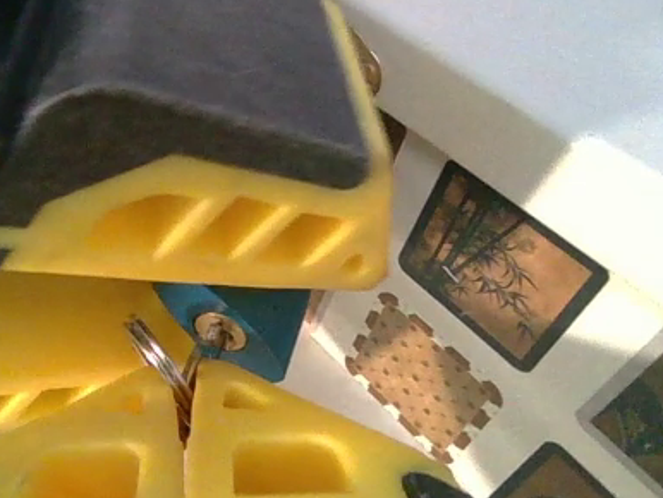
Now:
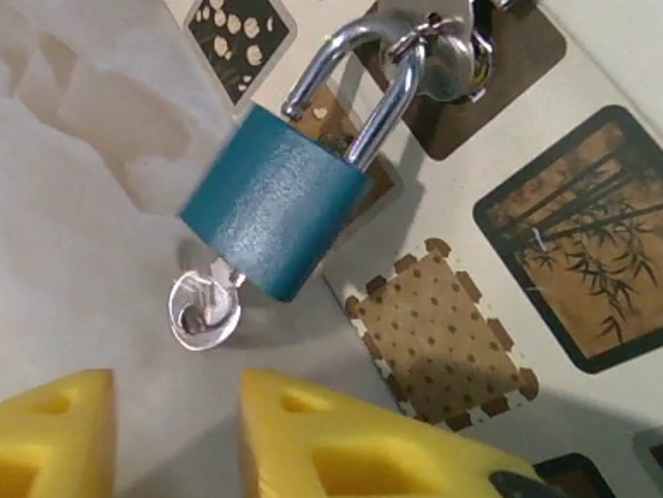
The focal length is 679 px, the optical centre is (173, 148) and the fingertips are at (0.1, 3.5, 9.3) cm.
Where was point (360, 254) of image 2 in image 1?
[339, 321]
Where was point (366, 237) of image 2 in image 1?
[338, 304]
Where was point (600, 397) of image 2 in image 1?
[542, 389]
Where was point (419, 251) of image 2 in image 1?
[378, 306]
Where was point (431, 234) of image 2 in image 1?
[380, 290]
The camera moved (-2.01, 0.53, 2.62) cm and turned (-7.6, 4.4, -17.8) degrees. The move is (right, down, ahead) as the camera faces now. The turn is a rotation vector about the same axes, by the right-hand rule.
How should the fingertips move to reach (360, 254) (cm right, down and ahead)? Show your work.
Match in image 1: (339, 321)
Lens distortion: small
With the camera's turn undone = (339, 321) rotated by (7.6, -4.4, 17.8) degrees = (237, 260)
Disparity in x = 237 - 360 = -123 px
Pixels from centre = 237 - 173 = 64 px
Depth = (focal length × move right - pixels from centre × move ahead) / disparity = (679 × (-2.01) - 64 × 2.62) / (-123) = (-1364.79 - 167.68) / (-123) = -1532.47 / (-123) = 12.5 cm
Right of the camera = (x - centre x) × depth / focal length = (360 - 173) × 12.5 / 679 = 3.4 cm
Down from the camera = (y - centre y) × depth / focal length = (254 - 148) × 12.5 / 679 = 2.0 cm
Offset = (right, down, depth) - fingertips = (3.4, 2.0, 12.5) - (0.1, 3.5, 9.3) = (3.3, -1.5, 3.2) cm
If I closed now, would that point be between the fingertips? no
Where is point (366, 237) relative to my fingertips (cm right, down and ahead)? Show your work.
Match in image 1: (338, 304)
Lens distortion: small
With the camera's turn undone = (338, 304) rotated by (7.6, -4.4, 17.8) degrees = (241, 245)
Disparity in x = 241 - 366 = -125 px
Pixels from centre = 241 - 173 = 68 px
Depth = (focal length × move right - pixels from centre × move ahead) / disparity = (679 × (-2.01) - 68 × 2.62) / (-125) = (-1364.79 - 178.16) / (-125) = -1542.95 / (-125) = 12.3 cm
Right of the camera = (x - centre x) × depth / focal length = (366 - 173) × 12.3 / 679 = 3.5 cm
Down from the camera = (y - centre y) × depth / focal length = (237 - 148) × 12.3 / 679 = 1.6 cm
Offset = (right, down, depth) - fingertips = (3.5, 1.6, 12.3) - (0.1, 3.5, 9.3) = (3.4, -1.9, 3.0) cm
If I closed now, would that point be between the fingertips? no
